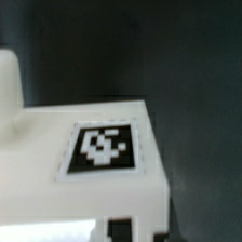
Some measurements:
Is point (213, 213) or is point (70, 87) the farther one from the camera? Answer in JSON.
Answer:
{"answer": "point (213, 213)"}
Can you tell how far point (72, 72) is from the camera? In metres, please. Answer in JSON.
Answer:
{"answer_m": 0.129}
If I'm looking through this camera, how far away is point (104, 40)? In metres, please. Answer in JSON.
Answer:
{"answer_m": 0.126}
